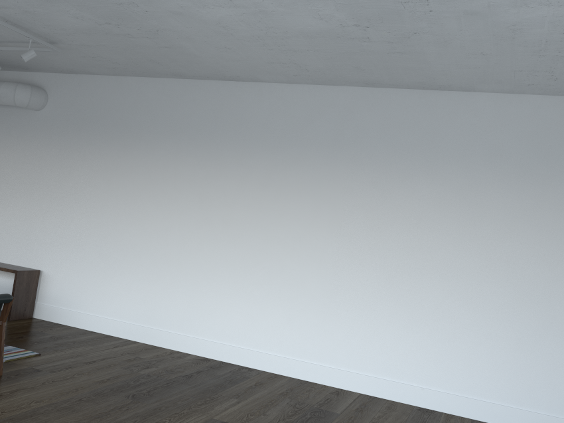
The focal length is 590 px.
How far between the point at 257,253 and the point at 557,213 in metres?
3.14

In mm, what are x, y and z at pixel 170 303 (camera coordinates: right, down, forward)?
(-1321, 1089, 7009)

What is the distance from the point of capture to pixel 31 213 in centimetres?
785

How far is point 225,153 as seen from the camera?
6.91 m

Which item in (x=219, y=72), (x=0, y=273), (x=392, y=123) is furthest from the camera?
(x=0, y=273)

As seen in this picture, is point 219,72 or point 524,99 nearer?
point 524,99

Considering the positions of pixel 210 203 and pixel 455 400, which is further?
pixel 210 203

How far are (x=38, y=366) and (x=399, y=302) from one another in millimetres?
3546

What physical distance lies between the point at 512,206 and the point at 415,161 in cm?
106

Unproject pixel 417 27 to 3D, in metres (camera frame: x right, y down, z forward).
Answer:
(1.03, -1.40, 4.43)

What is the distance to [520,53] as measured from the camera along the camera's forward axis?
15.3 ft

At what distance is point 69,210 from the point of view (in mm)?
7632

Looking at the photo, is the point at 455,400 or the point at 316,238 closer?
the point at 455,400

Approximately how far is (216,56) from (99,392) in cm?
338

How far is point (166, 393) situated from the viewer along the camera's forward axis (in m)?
5.24

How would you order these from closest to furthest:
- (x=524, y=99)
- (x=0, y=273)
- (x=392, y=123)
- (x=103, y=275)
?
(x=524, y=99) → (x=392, y=123) → (x=103, y=275) → (x=0, y=273)

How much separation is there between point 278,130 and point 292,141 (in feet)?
0.72

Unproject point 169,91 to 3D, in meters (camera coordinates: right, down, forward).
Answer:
(-1.39, -1.48, 7.25)

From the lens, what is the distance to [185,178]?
707 cm

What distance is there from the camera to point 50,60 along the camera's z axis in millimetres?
7187

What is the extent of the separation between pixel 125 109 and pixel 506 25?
4886 mm

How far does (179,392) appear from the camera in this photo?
533cm

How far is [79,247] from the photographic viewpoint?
754 cm
